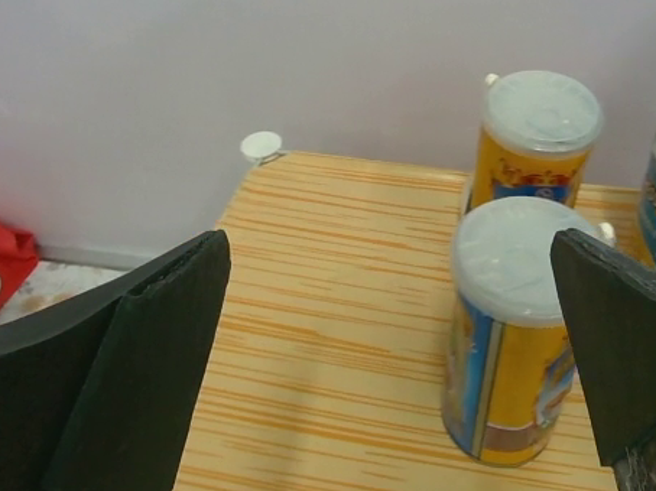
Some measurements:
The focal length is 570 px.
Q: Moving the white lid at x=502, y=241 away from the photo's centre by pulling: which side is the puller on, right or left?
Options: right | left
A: right
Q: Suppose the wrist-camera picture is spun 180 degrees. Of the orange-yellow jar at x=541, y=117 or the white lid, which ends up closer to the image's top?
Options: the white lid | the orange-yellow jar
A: the white lid
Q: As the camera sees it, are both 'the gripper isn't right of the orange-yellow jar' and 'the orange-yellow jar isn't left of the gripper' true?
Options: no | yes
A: yes
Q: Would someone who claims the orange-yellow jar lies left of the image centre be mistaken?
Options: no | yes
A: yes
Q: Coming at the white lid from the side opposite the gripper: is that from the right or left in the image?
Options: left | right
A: right
